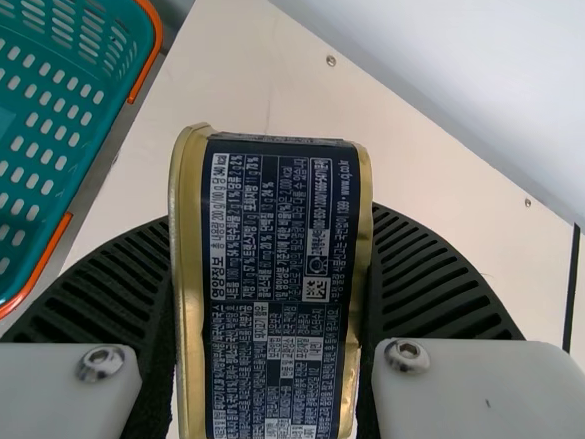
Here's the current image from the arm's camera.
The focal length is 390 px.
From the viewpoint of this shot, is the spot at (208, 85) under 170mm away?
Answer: No.
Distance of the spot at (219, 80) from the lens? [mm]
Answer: Roughly 424mm.
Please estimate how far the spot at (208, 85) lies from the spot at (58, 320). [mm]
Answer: Roughly 376mm.
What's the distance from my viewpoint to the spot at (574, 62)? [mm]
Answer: Roughly 464mm.
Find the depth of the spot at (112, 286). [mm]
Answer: Roughly 93mm.
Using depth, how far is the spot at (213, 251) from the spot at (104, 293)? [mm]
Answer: Roughly 26mm.
